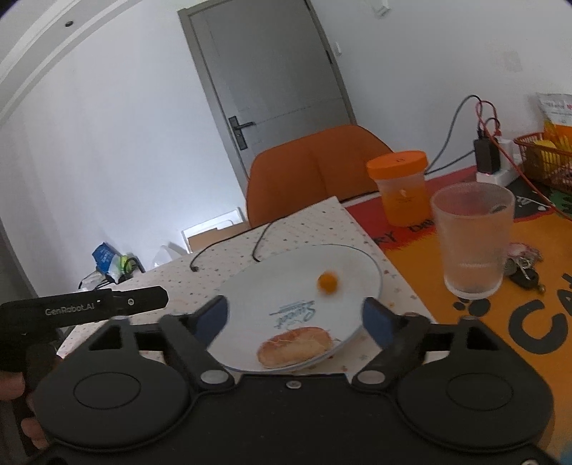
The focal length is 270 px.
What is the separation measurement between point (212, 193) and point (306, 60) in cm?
111.0

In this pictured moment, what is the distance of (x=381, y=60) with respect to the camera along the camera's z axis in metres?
0.975

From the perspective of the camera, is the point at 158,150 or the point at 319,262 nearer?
the point at 319,262

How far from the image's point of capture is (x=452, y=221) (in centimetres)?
19.9

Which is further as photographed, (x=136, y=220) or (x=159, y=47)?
(x=136, y=220)

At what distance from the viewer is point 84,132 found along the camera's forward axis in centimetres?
146.1

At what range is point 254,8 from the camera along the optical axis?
130.6 centimetres

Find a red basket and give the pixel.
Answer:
(543, 161)

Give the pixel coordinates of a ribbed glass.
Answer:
(472,240)

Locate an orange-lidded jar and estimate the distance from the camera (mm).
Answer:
[402, 188], 377 mm

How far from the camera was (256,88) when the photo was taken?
5.013 ft

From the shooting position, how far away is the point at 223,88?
4.928ft

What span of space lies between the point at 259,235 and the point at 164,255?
1364mm

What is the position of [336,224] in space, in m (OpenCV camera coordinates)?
(0.080, -0.024, 0.498)

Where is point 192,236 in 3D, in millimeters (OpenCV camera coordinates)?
(-718, -3, 1802)

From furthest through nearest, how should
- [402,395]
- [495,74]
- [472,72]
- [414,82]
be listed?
[414,82], [472,72], [495,74], [402,395]

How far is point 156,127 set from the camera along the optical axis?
1.555 meters

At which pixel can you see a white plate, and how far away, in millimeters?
(358, 265), 299 millimeters

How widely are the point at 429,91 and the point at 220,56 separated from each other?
133.5 cm

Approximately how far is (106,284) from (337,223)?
2.057 meters

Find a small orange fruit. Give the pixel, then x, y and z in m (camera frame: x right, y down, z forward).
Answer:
[327,281], at (0.039, 0.051, 0.308)

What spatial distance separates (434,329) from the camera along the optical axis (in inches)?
3.12
